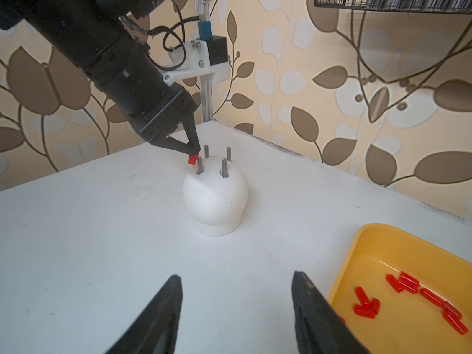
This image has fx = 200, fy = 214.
Q: Lateral offset direction of the yellow tray at (410,327) relative to the TCP: left or right?
[1] left
[2] right
A: 2
Q: Operator here: in the gripper camera, should I jog up or down to aim at the yellow tray at (410,327)?
[1] down
[2] up
A: 1
Q: How far is it, along the gripper's heading, from the fingertips to the yellow tray at (410,327)?
[1] 3.2 in
[2] 2.2 in
A: 1
